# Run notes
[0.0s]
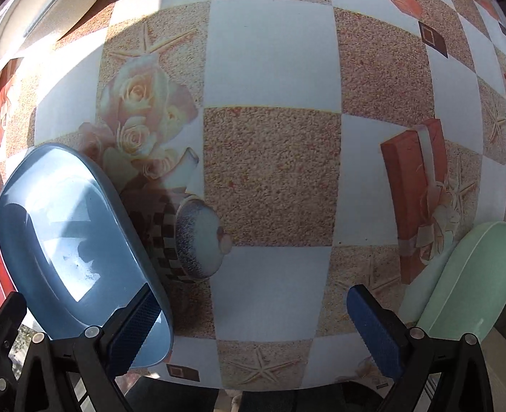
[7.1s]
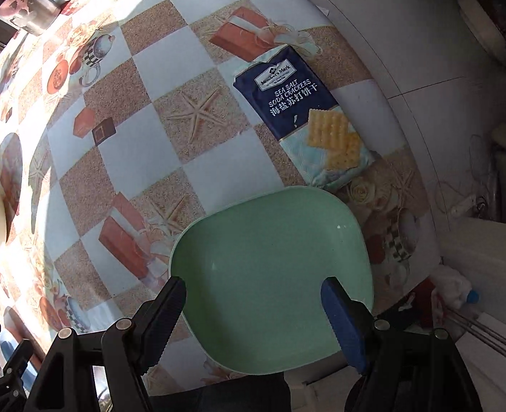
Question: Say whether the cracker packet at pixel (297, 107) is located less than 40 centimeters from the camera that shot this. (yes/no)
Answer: yes

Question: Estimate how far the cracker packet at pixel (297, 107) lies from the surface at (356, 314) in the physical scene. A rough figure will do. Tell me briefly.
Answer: Somewhere around 21 centimeters.

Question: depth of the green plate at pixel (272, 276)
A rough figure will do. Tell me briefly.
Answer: Estimated at 25 centimeters.

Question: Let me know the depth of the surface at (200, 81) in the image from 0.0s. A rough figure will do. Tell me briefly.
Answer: Looks like 9 centimeters.

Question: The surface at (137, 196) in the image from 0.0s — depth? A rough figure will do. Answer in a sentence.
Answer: I'd say 10 centimeters.

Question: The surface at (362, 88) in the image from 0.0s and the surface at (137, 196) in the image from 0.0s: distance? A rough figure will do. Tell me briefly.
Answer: Close to 12 centimeters.

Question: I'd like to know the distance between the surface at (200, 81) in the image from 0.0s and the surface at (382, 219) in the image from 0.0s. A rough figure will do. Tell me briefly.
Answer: Roughly 11 centimeters in a straight line.

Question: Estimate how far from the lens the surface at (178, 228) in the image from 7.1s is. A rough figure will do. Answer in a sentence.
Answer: It's 26 centimeters away.

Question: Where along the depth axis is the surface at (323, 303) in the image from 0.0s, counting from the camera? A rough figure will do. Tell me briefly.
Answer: Close to 11 centimeters.

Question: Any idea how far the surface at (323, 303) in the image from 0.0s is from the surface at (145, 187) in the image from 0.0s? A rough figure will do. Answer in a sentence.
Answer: It comes to 11 centimeters.

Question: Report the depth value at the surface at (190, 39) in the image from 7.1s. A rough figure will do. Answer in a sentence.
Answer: That's 25 centimeters.

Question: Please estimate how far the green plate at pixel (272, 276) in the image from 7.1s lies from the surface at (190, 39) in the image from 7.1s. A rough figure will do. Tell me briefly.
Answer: About 34 centimeters, straight-line.

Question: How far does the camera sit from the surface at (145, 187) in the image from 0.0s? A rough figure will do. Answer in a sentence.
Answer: The surface at (145, 187) in the image from 0.0s sits about 10 centimeters away.

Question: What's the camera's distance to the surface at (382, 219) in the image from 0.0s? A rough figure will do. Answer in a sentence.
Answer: That's 10 centimeters.

